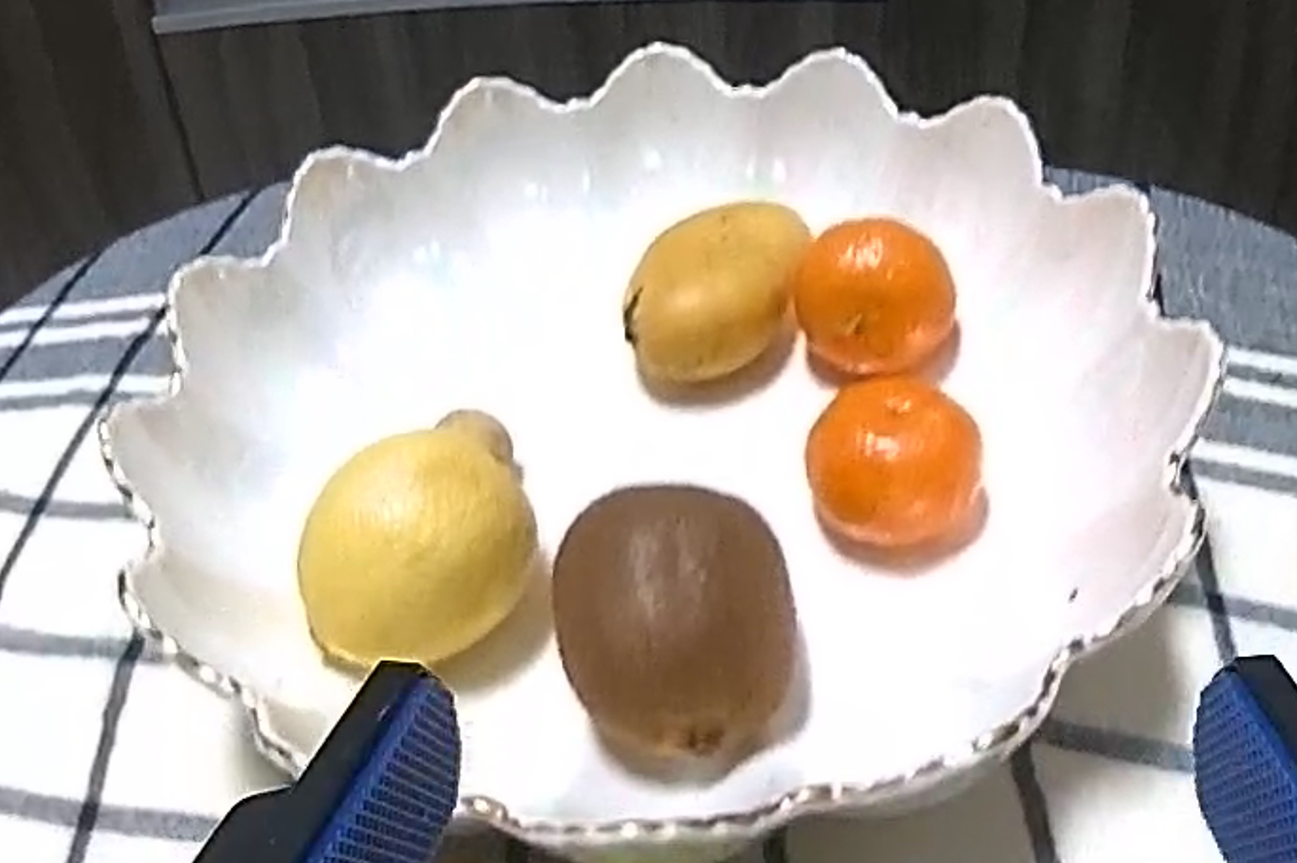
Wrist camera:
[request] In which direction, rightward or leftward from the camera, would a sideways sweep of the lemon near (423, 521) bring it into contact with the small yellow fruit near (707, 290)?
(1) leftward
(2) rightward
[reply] 2
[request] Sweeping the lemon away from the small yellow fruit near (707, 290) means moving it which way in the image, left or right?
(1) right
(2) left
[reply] 2
